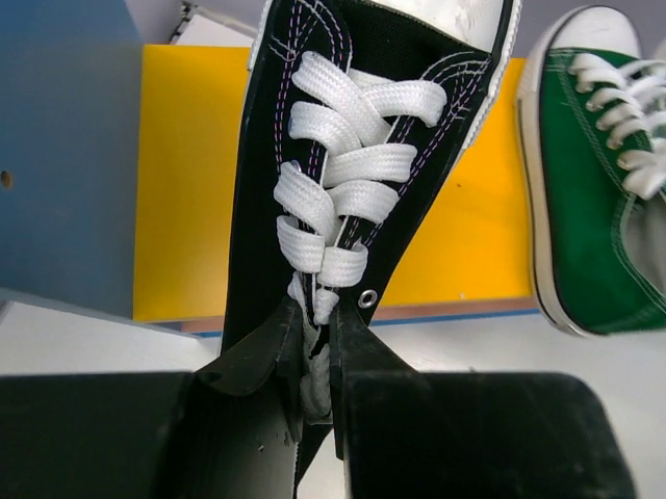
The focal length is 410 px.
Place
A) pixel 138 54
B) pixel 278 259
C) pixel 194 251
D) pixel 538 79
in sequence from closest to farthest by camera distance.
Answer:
pixel 278 259
pixel 194 251
pixel 138 54
pixel 538 79

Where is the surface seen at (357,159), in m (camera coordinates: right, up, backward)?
(0.006, 0.029, -0.122)

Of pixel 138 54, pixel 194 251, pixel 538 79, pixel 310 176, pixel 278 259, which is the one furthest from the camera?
pixel 538 79

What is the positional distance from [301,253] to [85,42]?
6.84 inches

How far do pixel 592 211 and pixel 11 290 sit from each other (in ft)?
0.99

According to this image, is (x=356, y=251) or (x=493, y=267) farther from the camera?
(x=493, y=267)

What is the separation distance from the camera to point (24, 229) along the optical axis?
14.6 cm

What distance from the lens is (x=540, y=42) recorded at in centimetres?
32.0

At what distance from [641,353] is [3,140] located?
74.1 centimetres

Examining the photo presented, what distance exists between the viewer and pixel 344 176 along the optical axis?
12.5 cm

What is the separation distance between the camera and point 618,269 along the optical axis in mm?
238

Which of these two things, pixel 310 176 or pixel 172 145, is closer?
pixel 310 176

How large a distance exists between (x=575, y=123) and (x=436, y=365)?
0.36m

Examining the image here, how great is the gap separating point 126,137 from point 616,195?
0.31 m

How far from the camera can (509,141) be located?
31.3 cm

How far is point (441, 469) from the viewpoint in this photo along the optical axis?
3.0 cm

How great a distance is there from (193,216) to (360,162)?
0.17 meters

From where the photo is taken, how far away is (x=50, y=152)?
16.6 cm

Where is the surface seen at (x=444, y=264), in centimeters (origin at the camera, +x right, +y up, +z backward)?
(7.5, -0.6, -28.0)

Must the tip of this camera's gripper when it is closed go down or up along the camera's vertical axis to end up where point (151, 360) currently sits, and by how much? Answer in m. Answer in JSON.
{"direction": "down", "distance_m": 0.111}

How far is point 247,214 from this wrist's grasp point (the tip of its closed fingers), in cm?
4.1

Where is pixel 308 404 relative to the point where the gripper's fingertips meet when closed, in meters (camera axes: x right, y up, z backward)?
(-0.002, -0.026, 0.034)

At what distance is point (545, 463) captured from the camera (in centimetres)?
3.0

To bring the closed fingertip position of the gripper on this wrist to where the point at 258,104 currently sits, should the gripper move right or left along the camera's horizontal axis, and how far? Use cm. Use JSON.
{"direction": "left", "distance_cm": 2.0}

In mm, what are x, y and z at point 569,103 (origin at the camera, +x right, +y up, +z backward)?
(167, 108, -287)

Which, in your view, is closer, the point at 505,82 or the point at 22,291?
the point at 22,291

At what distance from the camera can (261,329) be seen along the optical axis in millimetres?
105
